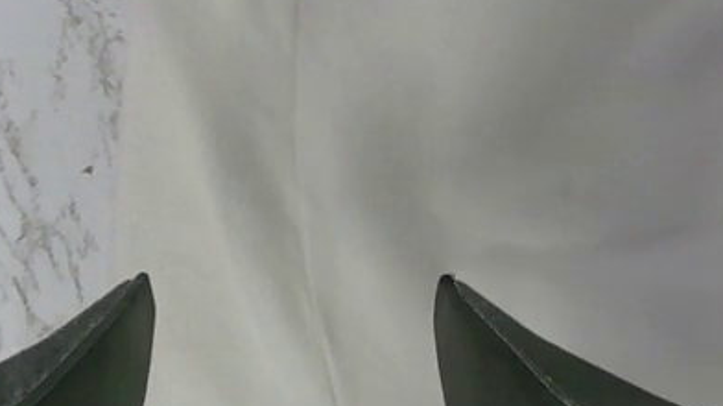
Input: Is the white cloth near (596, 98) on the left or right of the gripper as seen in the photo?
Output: right
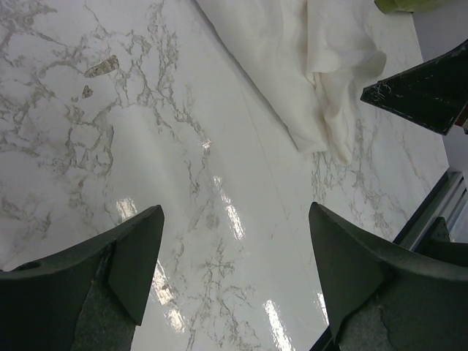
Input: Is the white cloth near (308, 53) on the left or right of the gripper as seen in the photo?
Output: right
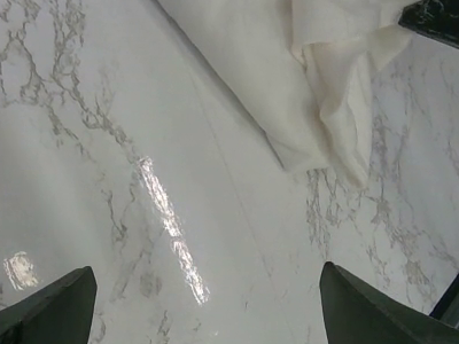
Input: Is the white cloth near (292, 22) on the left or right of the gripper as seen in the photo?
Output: right
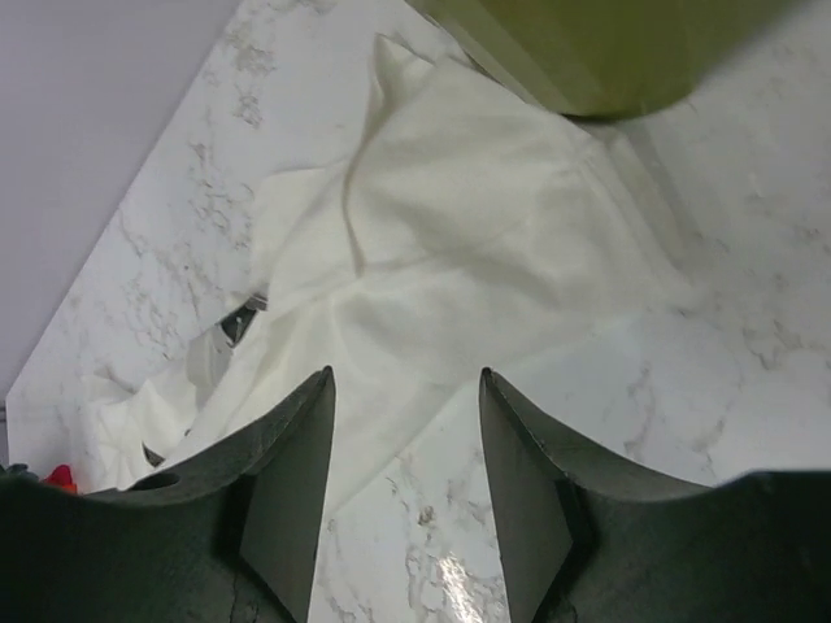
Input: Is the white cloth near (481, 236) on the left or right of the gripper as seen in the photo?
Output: right
